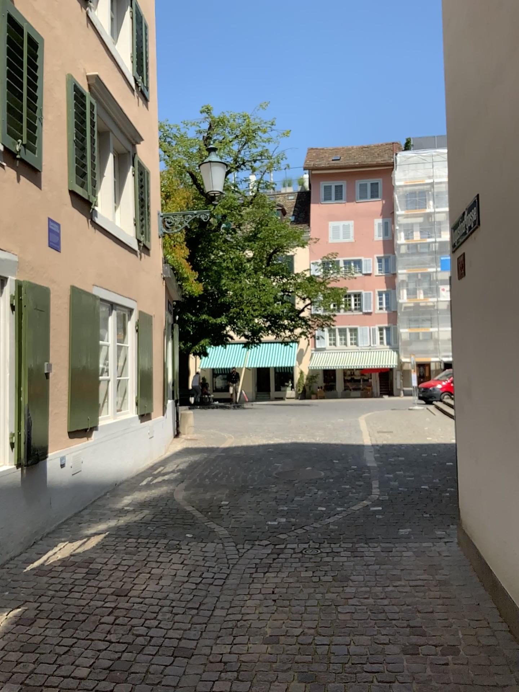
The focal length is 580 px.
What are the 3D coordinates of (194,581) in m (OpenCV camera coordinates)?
(-0.47, 1.68, 4.10)

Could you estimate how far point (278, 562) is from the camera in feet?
14.4

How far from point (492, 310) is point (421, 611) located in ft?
6.22

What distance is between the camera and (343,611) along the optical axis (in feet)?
11.6

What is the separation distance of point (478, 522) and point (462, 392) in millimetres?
864

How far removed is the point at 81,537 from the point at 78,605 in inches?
50.1

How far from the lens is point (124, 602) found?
3760 millimetres

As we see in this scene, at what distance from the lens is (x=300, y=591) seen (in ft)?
12.6

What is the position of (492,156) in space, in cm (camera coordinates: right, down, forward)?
(135, -109, 338)

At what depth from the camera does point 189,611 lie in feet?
12.0

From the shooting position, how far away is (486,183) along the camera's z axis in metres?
3.49

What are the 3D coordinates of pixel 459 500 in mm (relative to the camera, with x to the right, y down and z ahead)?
(1418, 1113, 4133)

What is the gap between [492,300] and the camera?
3688mm

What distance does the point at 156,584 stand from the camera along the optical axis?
405cm

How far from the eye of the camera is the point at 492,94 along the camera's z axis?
3285 mm
